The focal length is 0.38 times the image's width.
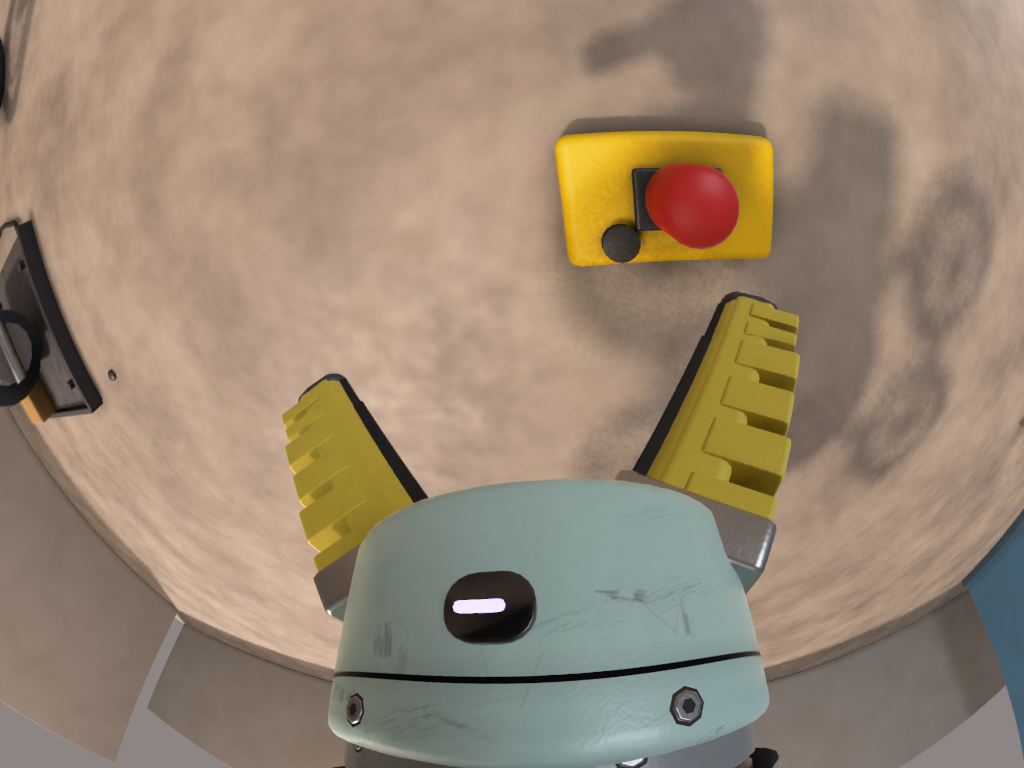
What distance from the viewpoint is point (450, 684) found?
0.029 m

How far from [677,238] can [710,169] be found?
0.064 metres

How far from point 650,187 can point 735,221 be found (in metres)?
0.080

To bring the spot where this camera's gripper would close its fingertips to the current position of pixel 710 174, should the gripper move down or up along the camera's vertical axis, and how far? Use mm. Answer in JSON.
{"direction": "up", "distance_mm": 154}

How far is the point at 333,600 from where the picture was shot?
0.054 meters

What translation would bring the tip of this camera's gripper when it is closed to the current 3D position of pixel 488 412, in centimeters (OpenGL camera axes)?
(-3.8, -4.2, -40.6)

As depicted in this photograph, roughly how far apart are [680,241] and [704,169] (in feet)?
0.206

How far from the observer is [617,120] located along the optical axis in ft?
1.036

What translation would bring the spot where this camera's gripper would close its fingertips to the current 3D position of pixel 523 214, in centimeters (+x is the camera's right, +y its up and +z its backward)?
(0.6, 17.1, -26.1)

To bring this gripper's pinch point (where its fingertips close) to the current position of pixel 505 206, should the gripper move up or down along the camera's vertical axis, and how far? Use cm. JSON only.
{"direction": "up", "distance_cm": 17.9}

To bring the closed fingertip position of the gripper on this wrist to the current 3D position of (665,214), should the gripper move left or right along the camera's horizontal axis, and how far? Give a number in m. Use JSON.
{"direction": "right", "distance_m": 0.112}

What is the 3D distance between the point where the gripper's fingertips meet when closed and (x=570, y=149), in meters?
0.277

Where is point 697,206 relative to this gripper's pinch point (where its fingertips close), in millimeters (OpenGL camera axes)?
(132, 129, -132)

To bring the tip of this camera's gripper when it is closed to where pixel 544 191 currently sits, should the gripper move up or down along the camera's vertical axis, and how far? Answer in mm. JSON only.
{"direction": "up", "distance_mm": 191}

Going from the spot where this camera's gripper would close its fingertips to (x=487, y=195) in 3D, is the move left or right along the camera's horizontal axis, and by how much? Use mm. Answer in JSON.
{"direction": "left", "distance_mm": 31}

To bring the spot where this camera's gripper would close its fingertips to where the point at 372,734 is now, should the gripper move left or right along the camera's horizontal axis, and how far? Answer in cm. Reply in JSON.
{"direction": "left", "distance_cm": 2.1}

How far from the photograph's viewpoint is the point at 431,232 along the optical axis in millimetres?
396

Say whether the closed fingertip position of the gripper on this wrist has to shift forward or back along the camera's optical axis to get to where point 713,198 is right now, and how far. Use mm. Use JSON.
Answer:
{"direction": "forward", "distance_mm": 127}

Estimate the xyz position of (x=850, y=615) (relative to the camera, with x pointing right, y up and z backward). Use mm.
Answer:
(1433, -980, -1010)

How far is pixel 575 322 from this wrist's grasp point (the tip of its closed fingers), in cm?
33.8
